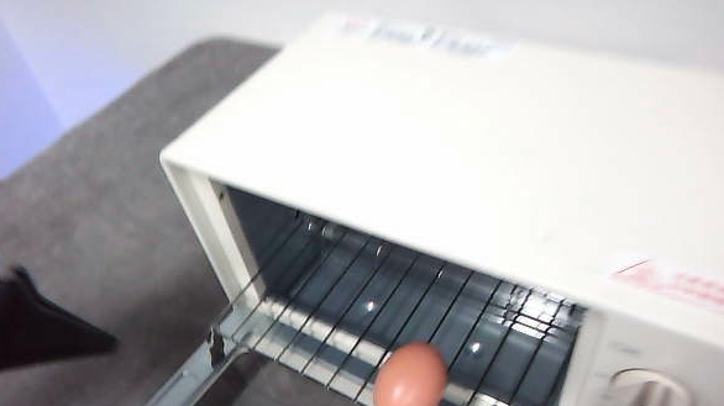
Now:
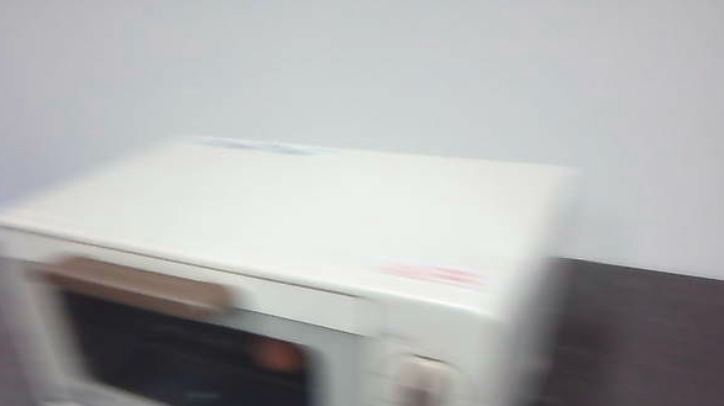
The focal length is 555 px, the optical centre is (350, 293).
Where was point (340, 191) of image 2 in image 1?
[545, 131]
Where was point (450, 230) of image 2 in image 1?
[692, 208]
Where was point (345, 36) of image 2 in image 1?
out of view
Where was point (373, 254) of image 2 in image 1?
[603, 247]
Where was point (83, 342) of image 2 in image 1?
[258, 260]
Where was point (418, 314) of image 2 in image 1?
[663, 338]
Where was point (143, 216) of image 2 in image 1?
[332, 169]
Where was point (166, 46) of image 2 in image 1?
out of view
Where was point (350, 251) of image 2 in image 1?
[574, 239]
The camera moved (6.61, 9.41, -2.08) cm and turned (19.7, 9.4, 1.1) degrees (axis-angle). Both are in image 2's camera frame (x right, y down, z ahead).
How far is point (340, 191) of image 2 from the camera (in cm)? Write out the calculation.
Match in image 1: (545, 131)
Lens distortion: small
Corrected for the turn = (545, 131) rotated by (-19.7, -9.4, -1.1) degrees = (440, 327)
Disparity in y = 327 - 191 = 136 px
Pixels from centre = 327 - 293 = 34 px
Depth = (focal length × move down - pixels from centre × move ahead) / disparity = (555 × 9.41 - 34 × (-2.08)) / 136 = (5222.55 - (-70.72)) / 136 = 5293.27 / 136 = 38.9 cm
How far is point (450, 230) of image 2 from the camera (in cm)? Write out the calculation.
Match in image 1: (692, 208)
Lens distortion: small
Corrected for the turn = (692, 208) rotated by (-19.7, -9.4, -1.1) degrees = (578, 395)
Disparity in y = 395 - 230 = 165 px
Pixels from centre = 395 - 293 = 102 px
Depth = (focal length × move down - pixels from centre × move ahead) / disparity = (555 × 9.41 - 102 × (-2.08)) / 165 = (5222.55 - (-212.16)) / 165 = 5434.71 / 165 = 32.9 cm
